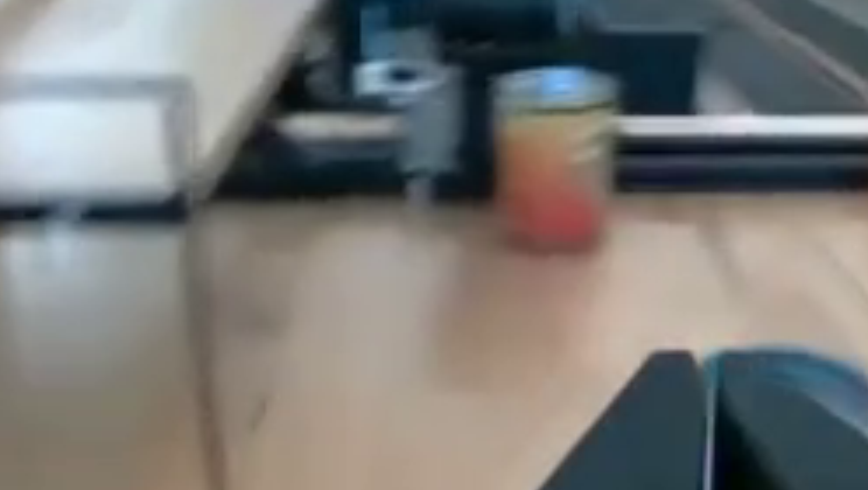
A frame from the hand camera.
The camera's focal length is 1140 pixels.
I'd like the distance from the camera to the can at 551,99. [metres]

0.656m

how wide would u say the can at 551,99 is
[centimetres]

6.9cm

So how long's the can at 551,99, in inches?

4.3in

